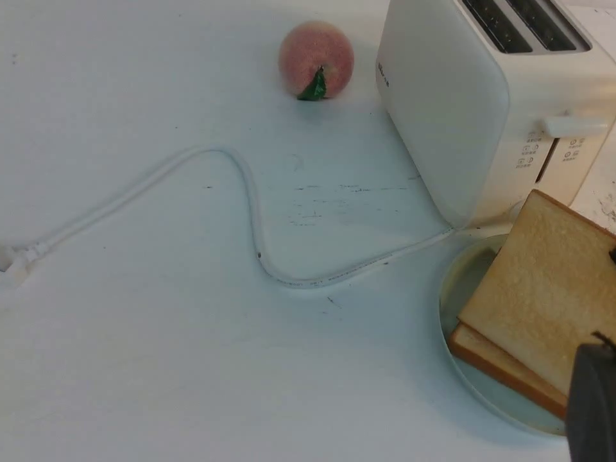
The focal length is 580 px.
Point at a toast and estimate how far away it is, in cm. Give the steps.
Location: (554, 294)
Edges: (529, 368), (608, 232)
Size in pixels = √((608 − 529)² + (368 − 232)²) = 157 px
Actual size ≈ 11.3 cm
Distance from the camera = focal length × actual size ÷ size in pixels = 580 × 11.3 ÷ 157 = 41.7 cm
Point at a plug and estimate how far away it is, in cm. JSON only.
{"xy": [0, 264], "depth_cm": 40.4}
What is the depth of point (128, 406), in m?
0.369
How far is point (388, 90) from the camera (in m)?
0.588
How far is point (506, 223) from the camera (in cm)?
53.2
